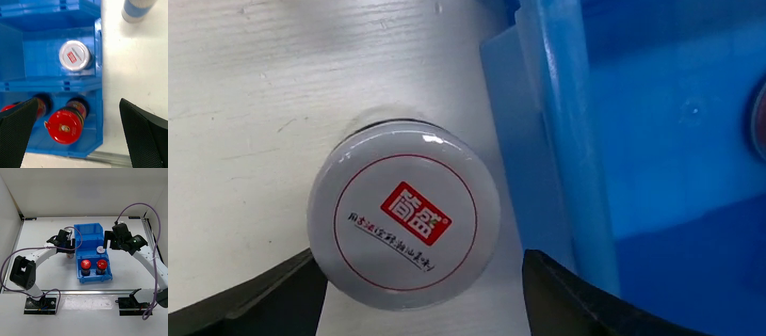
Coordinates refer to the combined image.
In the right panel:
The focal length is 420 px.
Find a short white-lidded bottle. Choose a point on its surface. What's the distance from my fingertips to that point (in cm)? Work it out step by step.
Where the fingertips would meet: at (422, 258), depth ~ 14.9 cm
Short white-lidded bottle: at (405, 219), depth ~ 12.9 cm
Ahead = object depth - fingertip depth = 12.9 - 14.9 = -2.0 cm
Right of the fingertips ~ -0.5 cm
Down from the fingertips ~ -1.4 cm
Total distance = sqrt(ahead**2 + right**2 + down**2) = sqrt((-2.0)**2 + (-0.5)**2 + (-1.4)**2) = 2.5 cm
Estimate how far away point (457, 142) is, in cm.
12.6
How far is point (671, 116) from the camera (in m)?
0.23
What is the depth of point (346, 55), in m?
0.20
